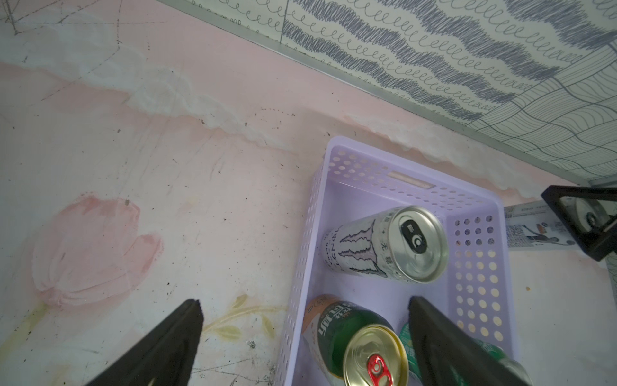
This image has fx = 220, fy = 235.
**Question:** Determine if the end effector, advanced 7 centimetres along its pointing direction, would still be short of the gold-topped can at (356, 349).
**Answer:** no

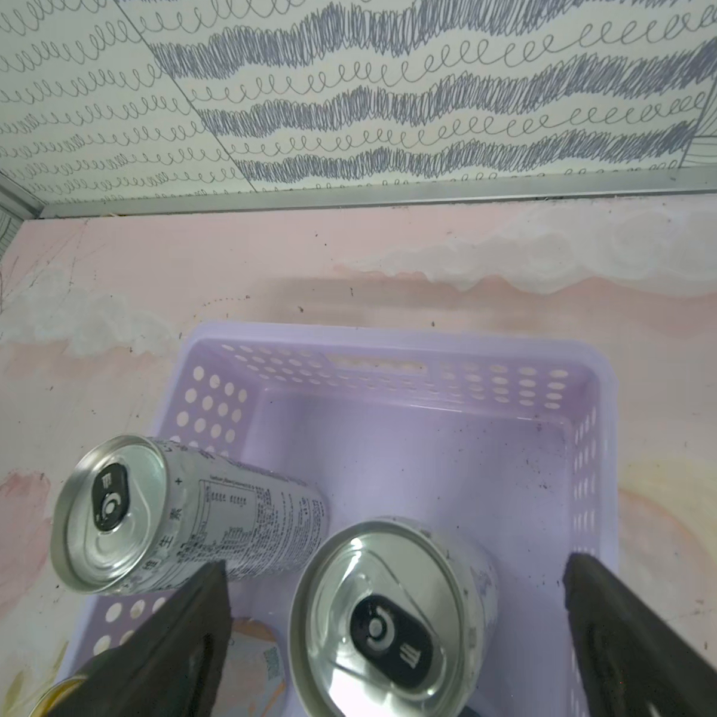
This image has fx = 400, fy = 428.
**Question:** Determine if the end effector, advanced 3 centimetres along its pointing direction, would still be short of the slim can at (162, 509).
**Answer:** yes

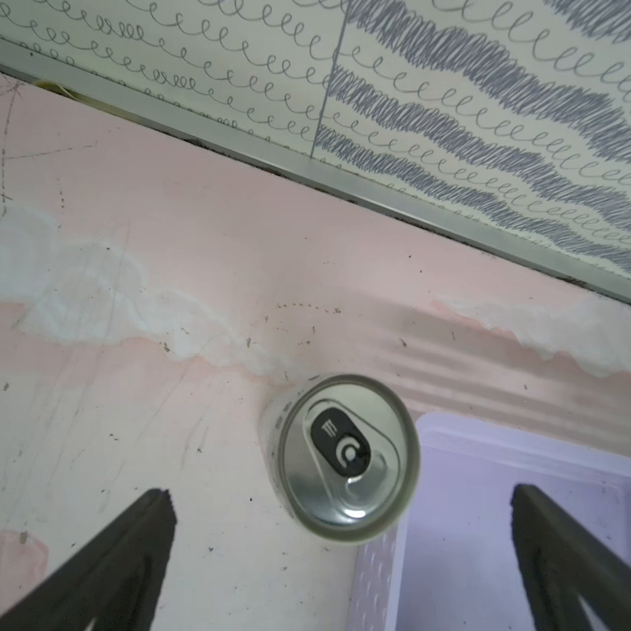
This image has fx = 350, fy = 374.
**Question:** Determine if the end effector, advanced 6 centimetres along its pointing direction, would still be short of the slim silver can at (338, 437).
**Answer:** no

